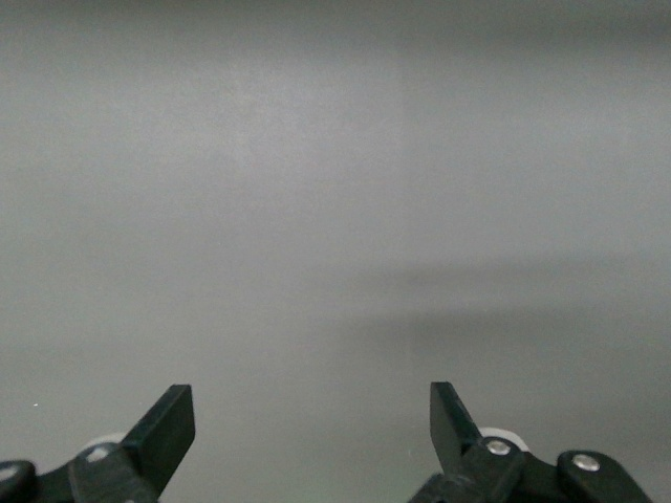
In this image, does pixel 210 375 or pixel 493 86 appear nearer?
pixel 493 86

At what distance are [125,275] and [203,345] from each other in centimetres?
14.9

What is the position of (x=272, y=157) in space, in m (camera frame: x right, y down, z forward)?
(-0.088, -0.130, 0.538)

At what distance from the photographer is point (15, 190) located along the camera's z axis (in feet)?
1.813

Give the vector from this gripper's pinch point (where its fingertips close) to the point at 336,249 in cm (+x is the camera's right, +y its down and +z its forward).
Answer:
(0.7, -7.1, 39.5)

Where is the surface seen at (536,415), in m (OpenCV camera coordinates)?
(0.293, 0.236, 0.597)

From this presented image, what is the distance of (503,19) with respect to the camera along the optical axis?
50.1 centimetres

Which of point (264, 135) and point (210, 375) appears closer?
point (264, 135)

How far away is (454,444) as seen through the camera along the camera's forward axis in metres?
0.118

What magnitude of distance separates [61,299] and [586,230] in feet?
2.436

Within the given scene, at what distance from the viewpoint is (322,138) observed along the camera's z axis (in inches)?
20.96

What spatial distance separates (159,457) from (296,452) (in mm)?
548

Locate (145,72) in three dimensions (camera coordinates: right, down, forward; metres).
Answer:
(-0.251, -0.238, 0.522)

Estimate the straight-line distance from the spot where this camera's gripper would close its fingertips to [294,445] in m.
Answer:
0.508

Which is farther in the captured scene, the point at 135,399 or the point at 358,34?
the point at 135,399

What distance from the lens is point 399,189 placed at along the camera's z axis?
1.779 feet

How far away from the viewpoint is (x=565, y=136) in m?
0.525

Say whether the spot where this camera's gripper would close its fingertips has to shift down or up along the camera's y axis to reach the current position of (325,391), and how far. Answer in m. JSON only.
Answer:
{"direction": "down", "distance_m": 0.137}

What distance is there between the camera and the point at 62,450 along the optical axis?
0.625m

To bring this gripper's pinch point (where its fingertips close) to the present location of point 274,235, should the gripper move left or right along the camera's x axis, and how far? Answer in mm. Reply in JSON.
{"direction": "left", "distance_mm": 78}

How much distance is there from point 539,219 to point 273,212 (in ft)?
1.180

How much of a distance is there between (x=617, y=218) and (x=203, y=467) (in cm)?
70.2

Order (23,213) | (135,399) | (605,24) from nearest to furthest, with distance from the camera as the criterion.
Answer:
(605,24) → (23,213) → (135,399)

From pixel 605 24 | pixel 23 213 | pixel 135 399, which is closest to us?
pixel 605 24

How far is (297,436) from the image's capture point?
0.612 meters

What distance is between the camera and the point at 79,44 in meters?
0.518

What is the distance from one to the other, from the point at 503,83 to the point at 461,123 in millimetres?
71
